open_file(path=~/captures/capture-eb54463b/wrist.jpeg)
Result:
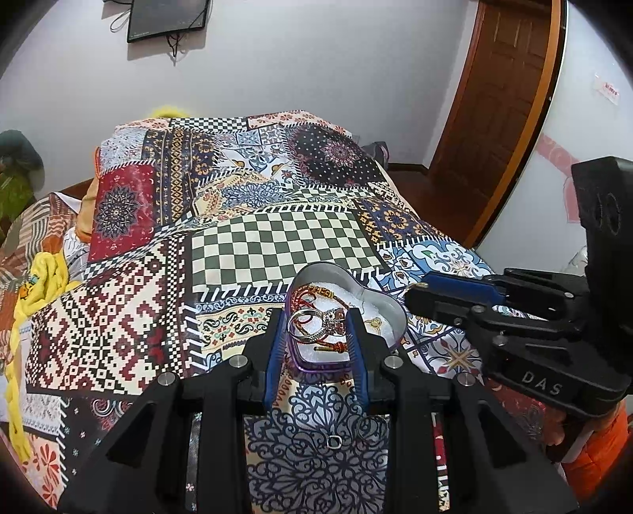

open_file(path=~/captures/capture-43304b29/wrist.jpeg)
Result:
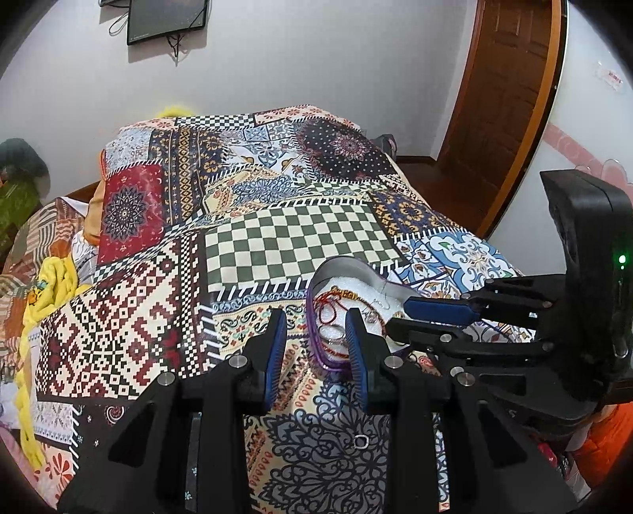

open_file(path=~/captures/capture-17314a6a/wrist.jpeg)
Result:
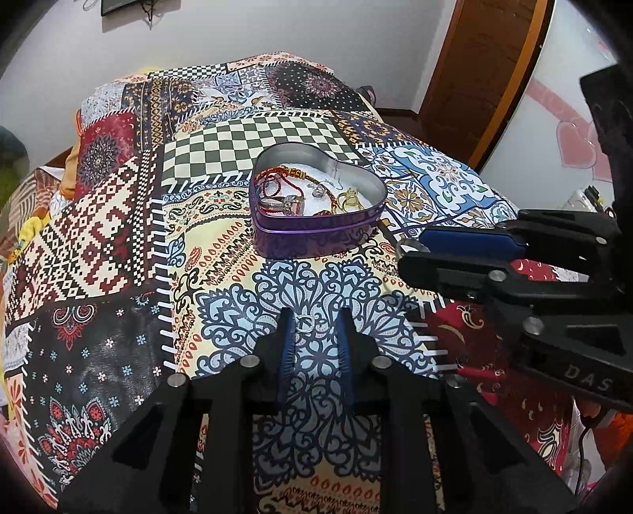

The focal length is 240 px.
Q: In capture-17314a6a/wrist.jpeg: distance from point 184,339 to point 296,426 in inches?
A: 2.9 in
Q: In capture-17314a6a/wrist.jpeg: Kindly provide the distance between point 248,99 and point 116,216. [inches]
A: 18.0 in
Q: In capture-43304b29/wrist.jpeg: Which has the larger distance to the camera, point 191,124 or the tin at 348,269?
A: point 191,124
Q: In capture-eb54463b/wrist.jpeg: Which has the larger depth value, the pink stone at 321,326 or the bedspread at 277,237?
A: the bedspread
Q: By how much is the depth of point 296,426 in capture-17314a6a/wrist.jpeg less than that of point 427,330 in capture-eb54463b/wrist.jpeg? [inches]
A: 5.1 in
